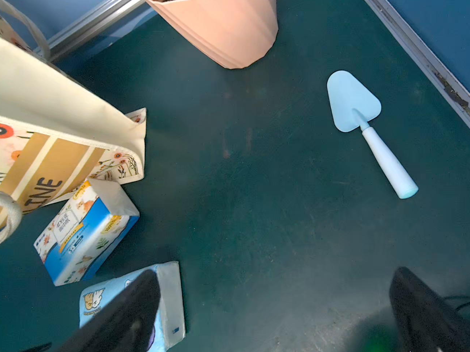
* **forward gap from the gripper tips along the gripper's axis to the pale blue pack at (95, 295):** 165 mm.
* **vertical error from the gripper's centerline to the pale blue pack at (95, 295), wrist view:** 255 mm down.
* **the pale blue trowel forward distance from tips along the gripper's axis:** 312 mm.
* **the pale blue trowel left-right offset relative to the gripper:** 132 mm to the right.
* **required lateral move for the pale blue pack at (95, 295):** Left.
